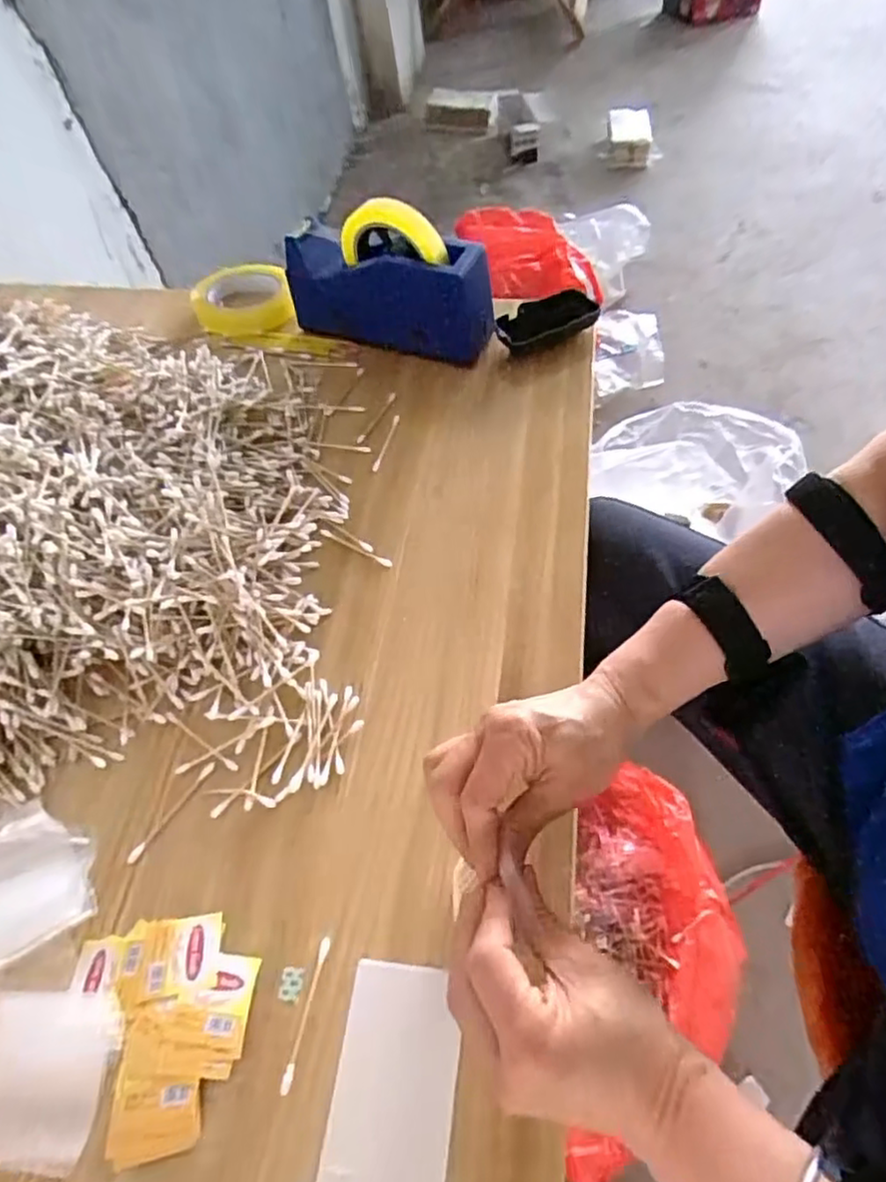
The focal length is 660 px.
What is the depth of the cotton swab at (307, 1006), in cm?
38.9
